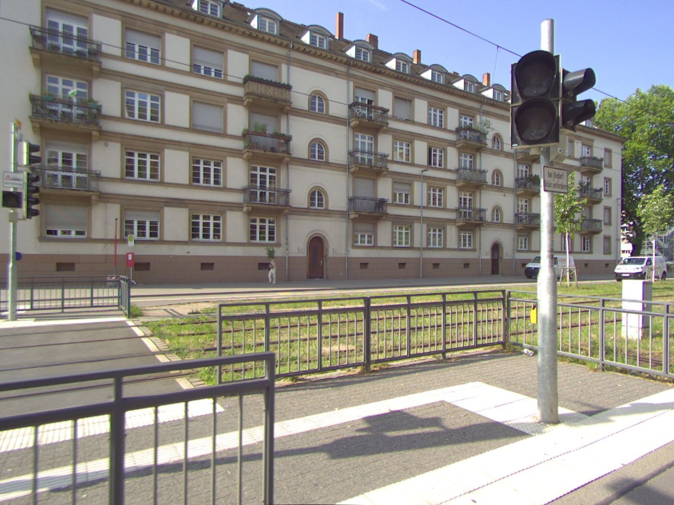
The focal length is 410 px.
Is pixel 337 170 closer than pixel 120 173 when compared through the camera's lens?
No

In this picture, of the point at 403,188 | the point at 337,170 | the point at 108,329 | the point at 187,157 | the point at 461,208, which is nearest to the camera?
the point at 108,329

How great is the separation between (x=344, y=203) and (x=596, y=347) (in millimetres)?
24318

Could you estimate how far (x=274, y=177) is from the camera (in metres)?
26.8

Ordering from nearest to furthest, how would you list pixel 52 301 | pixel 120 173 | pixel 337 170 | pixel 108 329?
pixel 108 329 → pixel 52 301 → pixel 120 173 → pixel 337 170

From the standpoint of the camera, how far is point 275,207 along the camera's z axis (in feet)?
87.5

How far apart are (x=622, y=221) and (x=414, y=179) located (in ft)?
123

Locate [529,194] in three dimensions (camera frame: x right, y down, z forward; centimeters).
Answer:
(1856, -536, 4130)

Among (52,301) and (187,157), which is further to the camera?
(187,157)

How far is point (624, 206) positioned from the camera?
5596cm

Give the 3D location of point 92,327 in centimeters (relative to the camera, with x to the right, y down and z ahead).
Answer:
(-491, 144, 804)

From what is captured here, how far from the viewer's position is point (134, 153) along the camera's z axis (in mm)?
22271

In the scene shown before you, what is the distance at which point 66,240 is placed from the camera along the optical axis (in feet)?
66.8

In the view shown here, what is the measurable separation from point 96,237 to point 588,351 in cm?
2218

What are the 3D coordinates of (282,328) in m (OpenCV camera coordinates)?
(-1.14, 1.53, 8.64)

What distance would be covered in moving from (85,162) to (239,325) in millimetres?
17464

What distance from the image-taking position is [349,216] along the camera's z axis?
2980 centimetres

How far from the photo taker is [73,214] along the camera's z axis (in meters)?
20.7

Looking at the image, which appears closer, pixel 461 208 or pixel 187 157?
pixel 187 157

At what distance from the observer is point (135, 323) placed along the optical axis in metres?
8.54

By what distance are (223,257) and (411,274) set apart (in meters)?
13.9

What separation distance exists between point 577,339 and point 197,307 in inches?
350

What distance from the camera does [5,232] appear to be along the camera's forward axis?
1900 centimetres
